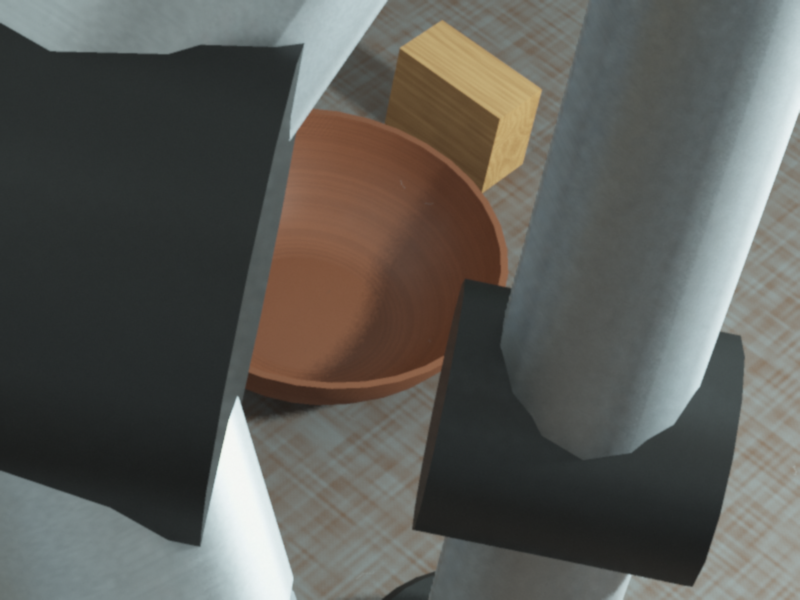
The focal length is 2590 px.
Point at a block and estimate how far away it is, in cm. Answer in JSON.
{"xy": [463, 103], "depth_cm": 111.3}
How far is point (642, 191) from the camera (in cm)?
69.8
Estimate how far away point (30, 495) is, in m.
0.382
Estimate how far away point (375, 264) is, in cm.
108.9
